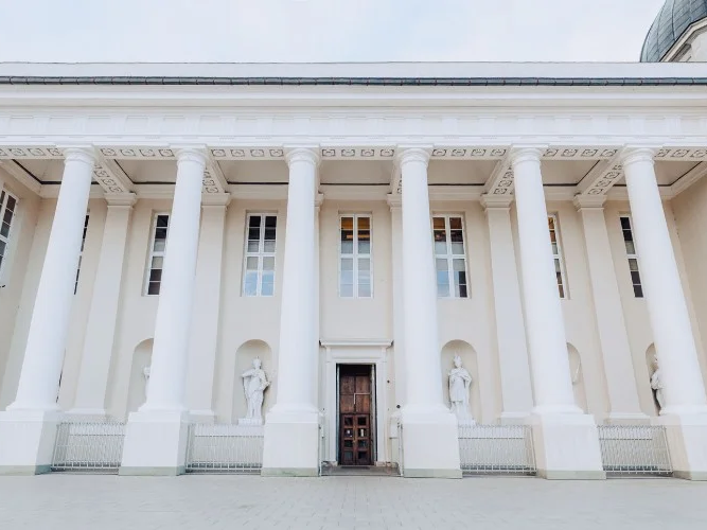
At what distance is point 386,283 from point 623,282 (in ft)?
23.7

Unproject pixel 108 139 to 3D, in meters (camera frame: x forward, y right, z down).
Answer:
(12.85, -5.95, -3.06)

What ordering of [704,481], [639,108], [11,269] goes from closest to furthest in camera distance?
[704,481] < [639,108] < [11,269]

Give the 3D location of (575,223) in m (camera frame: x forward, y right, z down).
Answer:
(16.14, 6.96, -1.31)

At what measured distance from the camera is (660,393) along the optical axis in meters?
14.3

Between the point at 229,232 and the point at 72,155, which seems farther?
the point at 229,232

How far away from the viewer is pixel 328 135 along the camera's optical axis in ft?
42.0

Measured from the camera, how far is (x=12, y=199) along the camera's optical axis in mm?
15285

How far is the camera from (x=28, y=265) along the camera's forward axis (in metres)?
15.8

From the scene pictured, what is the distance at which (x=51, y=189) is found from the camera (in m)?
16.2

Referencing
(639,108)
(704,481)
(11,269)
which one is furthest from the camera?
(11,269)

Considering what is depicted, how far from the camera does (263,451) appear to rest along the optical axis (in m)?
10.9

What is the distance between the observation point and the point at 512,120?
42.1 feet

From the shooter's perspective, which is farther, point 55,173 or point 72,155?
point 55,173

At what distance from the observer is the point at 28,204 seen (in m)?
15.7

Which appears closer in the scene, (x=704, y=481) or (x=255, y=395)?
(x=704, y=481)

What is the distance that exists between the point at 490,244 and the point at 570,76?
202 inches

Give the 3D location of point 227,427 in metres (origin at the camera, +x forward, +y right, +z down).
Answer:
(11.77, -2.82, 3.65)

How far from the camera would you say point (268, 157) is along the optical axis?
13.2 m

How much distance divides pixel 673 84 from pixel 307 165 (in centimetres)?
910

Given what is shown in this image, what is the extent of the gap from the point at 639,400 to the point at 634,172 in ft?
21.2

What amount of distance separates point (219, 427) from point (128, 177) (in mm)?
8244

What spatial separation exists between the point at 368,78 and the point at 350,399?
28.6ft
